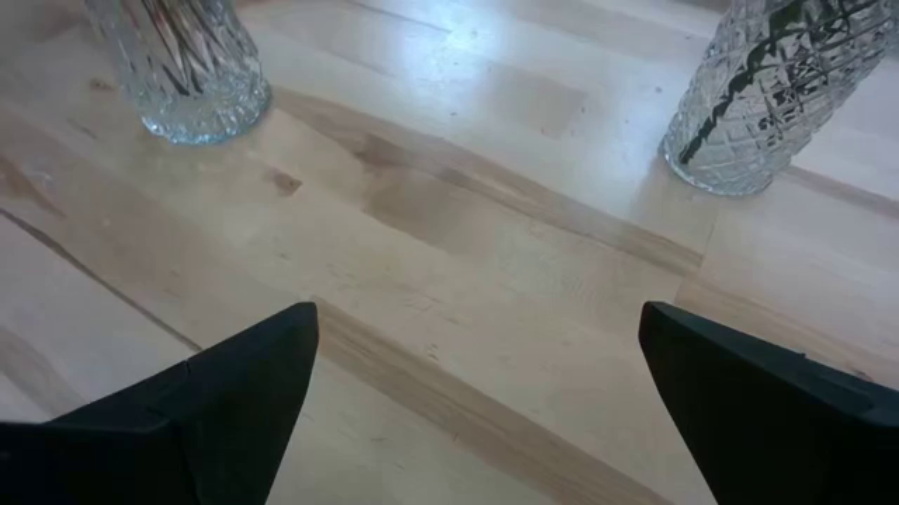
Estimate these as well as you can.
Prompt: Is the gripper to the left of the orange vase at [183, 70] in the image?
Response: no

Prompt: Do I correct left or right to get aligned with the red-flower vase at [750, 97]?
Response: right

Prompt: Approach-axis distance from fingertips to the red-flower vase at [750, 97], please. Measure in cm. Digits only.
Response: 9.3

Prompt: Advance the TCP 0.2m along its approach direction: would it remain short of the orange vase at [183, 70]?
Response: no

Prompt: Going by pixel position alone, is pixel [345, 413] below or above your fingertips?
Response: below

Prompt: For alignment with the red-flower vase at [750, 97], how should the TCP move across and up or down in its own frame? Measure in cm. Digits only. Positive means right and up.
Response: [11.0, 4.8]

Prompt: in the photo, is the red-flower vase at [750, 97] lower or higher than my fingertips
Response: higher

